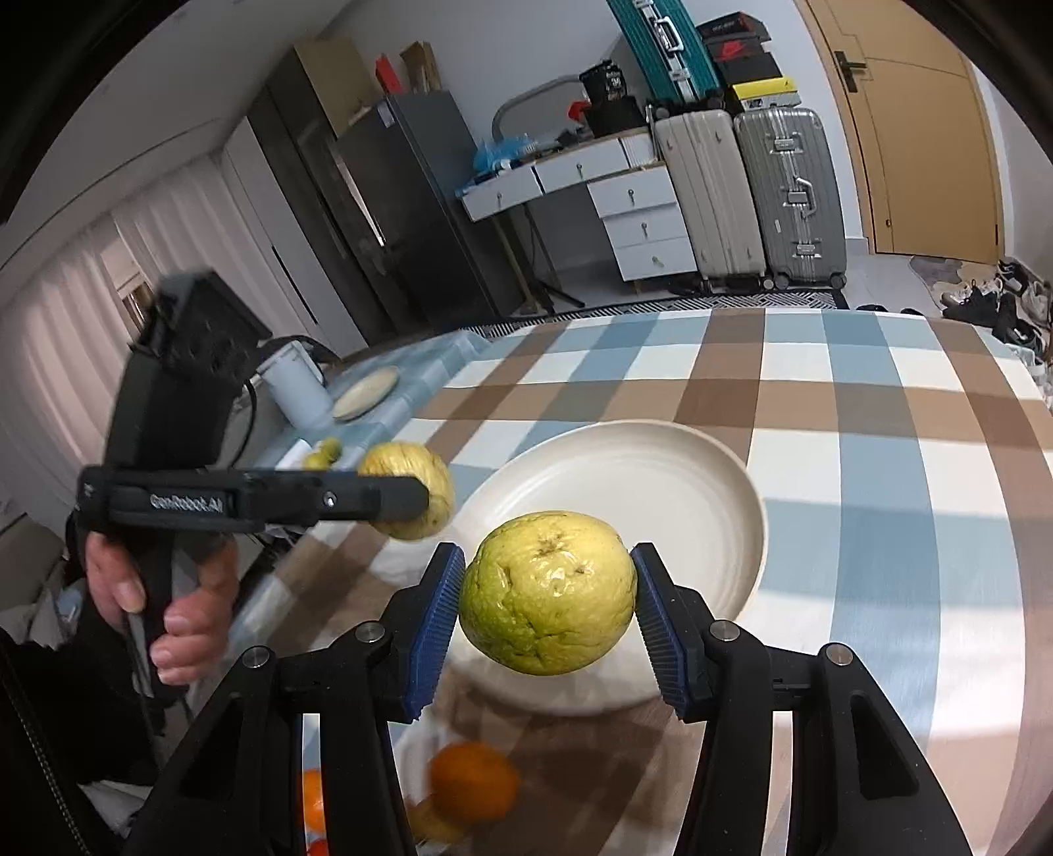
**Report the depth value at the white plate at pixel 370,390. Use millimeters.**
899 mm

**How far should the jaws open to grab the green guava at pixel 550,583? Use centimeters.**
4.6 cm

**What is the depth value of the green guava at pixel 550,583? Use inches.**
3.8 in

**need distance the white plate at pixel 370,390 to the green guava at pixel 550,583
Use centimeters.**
92.6 cm

